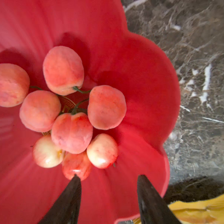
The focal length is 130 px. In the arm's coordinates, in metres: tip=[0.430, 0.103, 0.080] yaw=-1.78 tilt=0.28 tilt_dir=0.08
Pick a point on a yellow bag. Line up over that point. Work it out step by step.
Yellow bag: at (211, 209)
Going straight down, the gripper lands at: (112, 156)
Offset right in the image ≈ 0.120 m
Offset up in the image ≈ -0.070 m
Image right, in the arm's axes = (cos(yaw), sin(yaw)) = (cos(-1.78), sin(-1.78)) = (-0.208, -0.978)
Image up, in the arm's axes = (-sin(yaw), cos(yaw)) = (0.978, -0.208)
Move = offset right × image right + offset up × image up = 0.120 × (-0.208, -0.978) + (-0.070) × (0.978, -0.208) = (-0.093, -0.103) m
Target = tip + move = (0.430, 0.103) + (-0.093, -0.103) = (0.337, 0.000) m
Distance to move = √((-0.093)² + (-0.103)²) = 0.139 m
Lined up already (within 0.02 m)? 0.139 ≥ 0.02, so no
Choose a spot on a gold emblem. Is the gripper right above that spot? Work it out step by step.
Gold emblem: at (67, 103)
Going straight down, the gripper lands at: (112, 156)
Offset right in the image ≈ -0.059 m
Offset up in the image ≈ 0.048 m
Image right, in the arm's axes = (cos(yaw), sin(yaw)) = (cos(-1.78), sin(-1.78)) = (-0.208, -0.978)
Image up, in the arm's axes = (-sin(yaw), cos(yaw)) = (0.978, -0.208)
Move = offset right × image right + offset up × image up = -0.059 × (-0.208, -0.978) + 0.048 × (0.978, -0.208) = (0.059, 0.048) m
Target = tip + move = (0.430, 0.103) + (0.059, 0.048) = (0.489, 0.151) m
Distance to move = √(0.059² + 0.048²) = 0.076 m
Lined up (within 0.02 m)? 0.076 ≥ 0.02, so no
